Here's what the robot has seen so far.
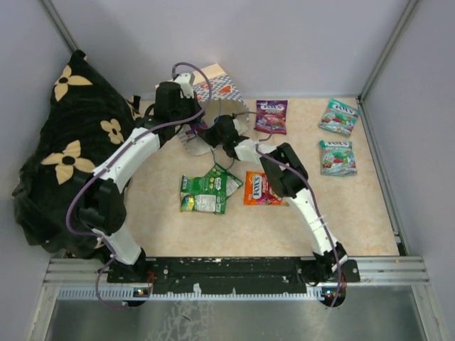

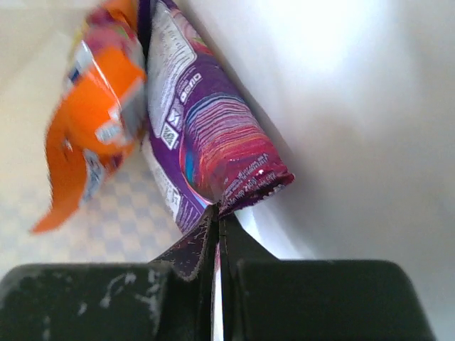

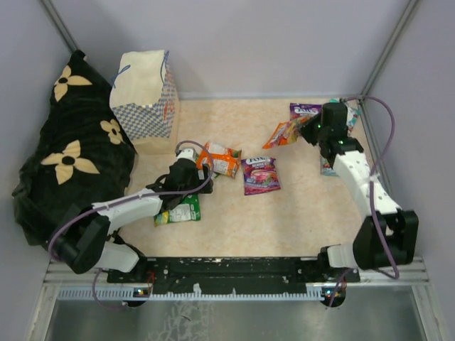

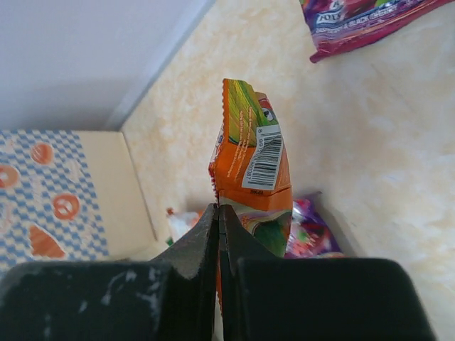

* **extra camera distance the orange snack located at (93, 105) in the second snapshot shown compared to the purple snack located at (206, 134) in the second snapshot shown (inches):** 1.3
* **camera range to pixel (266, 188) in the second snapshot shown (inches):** 4.3
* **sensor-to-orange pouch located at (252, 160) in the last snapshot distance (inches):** 6.1
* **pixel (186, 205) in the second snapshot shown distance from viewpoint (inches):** 6.3
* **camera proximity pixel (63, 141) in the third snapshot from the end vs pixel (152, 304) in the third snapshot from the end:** pixel (152, 304) in the third snapshot from the end
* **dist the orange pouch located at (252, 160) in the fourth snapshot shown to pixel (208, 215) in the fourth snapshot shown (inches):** 1.8
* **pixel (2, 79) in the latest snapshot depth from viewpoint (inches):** 18.3
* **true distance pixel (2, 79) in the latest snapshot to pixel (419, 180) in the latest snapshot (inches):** 24.4
